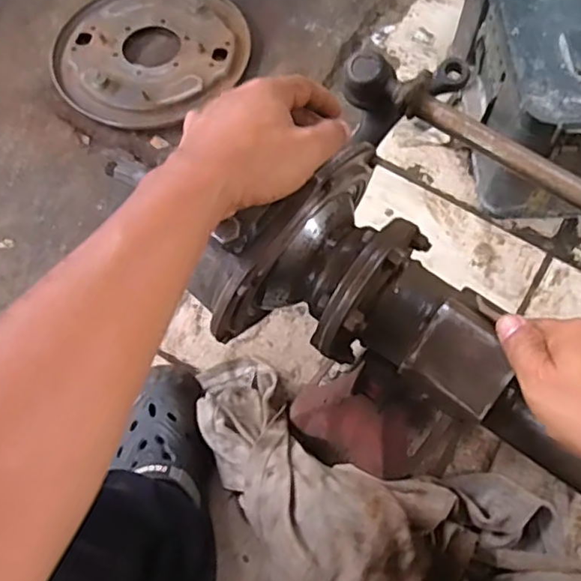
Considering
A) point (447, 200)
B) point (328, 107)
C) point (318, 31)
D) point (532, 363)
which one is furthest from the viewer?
point (318, 31)

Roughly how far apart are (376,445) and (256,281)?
0.894 feet

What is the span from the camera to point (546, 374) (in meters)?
0.300

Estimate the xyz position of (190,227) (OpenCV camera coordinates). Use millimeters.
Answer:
(-50, -34, 311)

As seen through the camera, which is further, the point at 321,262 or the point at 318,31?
the point at 318,31

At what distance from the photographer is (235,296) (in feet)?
1.392

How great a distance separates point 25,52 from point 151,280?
2.640 ft

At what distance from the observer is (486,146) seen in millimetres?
474

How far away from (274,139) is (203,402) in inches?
16.04

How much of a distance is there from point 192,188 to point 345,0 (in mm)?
779

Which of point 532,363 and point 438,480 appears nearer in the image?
point 532,363

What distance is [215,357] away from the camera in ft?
2.533

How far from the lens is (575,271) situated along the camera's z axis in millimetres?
795

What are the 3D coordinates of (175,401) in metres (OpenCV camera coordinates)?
(-0.124, 0.121, 0.686)

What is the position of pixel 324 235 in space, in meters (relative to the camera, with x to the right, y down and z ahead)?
(0.028, -0.044, 0.451)

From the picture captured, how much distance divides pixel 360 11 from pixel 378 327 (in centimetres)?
70.0

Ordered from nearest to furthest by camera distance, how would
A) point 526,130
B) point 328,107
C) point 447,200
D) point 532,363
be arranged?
point 532,363 < point 328,107 < point 526,130 < point 447,200

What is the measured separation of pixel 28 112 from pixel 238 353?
48.7 cm

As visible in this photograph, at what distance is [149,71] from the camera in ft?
2.988

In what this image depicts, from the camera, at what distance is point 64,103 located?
0.897 meters

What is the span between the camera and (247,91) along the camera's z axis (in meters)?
0.363

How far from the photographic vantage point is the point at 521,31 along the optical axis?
2.211 feet
